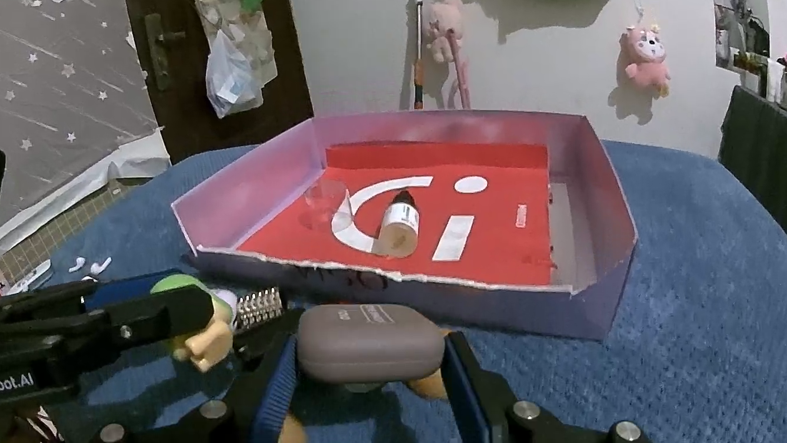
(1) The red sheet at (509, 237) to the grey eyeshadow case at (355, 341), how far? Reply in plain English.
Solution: The red sheet at (509, 237) and the grey eyeshadow case at (355, 341) are 191 millimeters apart.
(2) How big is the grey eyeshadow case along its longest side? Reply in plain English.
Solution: The maximum extent of the grey eyeshadow case is roughly 45 millimeters.
